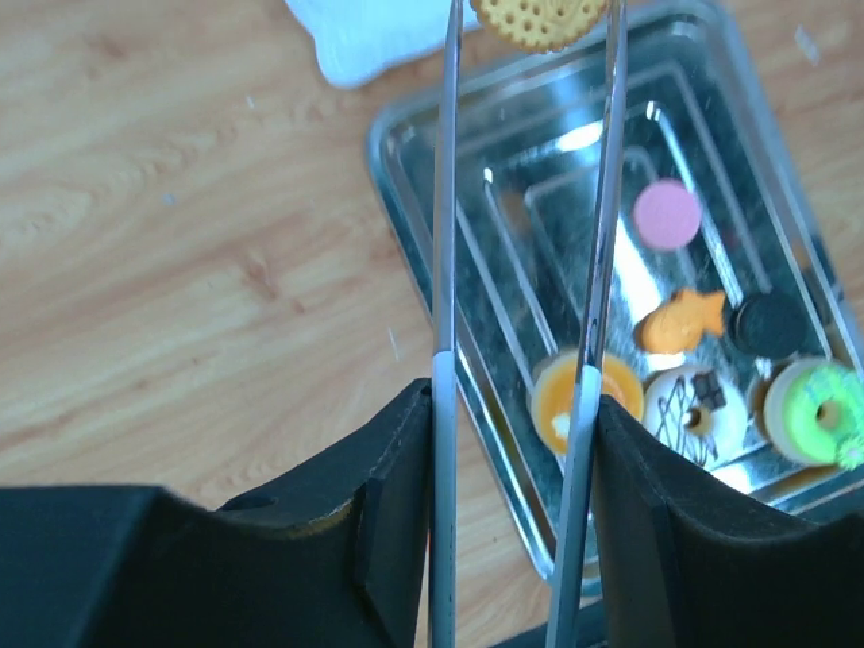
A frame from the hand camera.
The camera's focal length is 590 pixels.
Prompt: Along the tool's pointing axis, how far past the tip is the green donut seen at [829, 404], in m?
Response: 0.126m.

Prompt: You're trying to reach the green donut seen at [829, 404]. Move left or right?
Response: Right.

